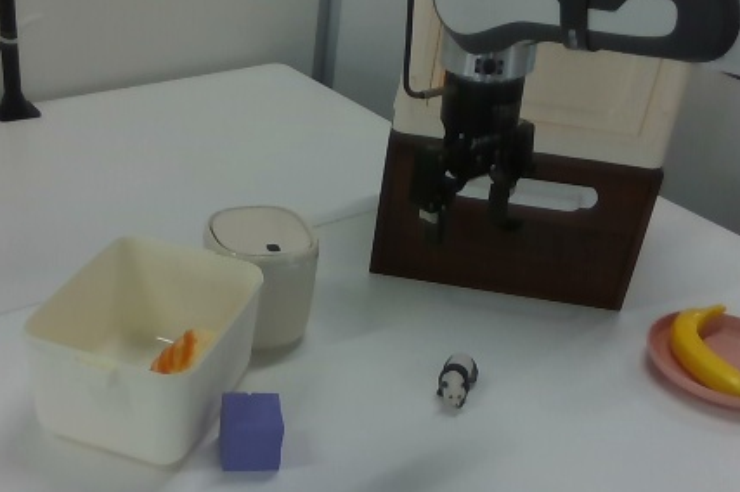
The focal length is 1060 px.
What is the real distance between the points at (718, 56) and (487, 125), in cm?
30.2
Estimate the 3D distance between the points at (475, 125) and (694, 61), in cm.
29.1
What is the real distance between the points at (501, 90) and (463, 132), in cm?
5.2
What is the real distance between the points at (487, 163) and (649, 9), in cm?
33.5
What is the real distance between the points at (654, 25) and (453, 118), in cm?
29.7
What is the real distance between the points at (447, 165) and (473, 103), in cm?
7.4
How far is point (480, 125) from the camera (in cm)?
97.0
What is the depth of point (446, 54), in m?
0.96
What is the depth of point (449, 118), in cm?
98.4
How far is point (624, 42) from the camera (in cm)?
71.9
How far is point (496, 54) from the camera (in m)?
0.93
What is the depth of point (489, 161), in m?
1.02
